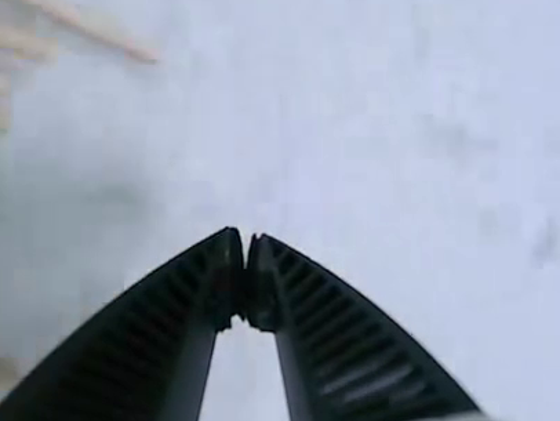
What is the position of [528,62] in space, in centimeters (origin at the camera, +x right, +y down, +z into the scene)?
(7.8, -4.6, 19.3)

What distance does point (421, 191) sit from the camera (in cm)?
17.7

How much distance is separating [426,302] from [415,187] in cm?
3.4

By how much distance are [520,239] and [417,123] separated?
5.2 centimetres

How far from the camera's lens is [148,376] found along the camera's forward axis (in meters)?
0.09

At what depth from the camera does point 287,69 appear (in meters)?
0.16

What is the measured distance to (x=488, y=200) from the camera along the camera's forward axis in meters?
0.19

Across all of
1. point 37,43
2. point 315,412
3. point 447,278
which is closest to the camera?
point 315,412

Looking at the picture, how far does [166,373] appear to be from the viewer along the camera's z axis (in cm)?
9.5

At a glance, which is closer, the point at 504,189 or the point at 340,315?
the point at 340,315

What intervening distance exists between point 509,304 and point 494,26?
0.09 metres

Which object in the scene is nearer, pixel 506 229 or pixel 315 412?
pixel 315 412

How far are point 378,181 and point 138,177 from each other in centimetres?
6.5

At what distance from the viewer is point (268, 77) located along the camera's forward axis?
0.519ft

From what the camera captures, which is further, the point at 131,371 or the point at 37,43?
the point at 37,43

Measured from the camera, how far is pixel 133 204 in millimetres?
148

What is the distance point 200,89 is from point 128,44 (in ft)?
0.06

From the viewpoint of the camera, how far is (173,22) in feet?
0.49

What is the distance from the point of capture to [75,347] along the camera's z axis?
0.326 feet

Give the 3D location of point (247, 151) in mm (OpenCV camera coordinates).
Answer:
(-8, -15, 157)

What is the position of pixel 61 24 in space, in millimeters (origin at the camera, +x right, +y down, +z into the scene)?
(-50, -43, 143)

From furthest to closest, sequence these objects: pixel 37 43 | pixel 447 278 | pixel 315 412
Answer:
pixel 447 278
pixel 37 43
pixel 315 412

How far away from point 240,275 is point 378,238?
5.5cm
